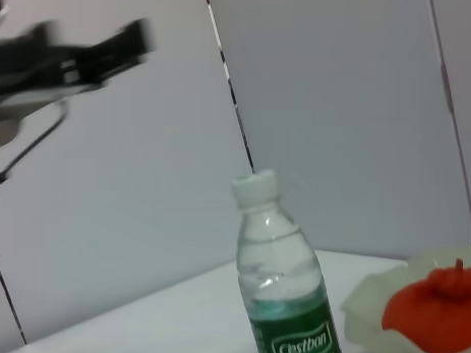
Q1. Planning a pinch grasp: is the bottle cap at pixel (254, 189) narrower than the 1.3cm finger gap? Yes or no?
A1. No

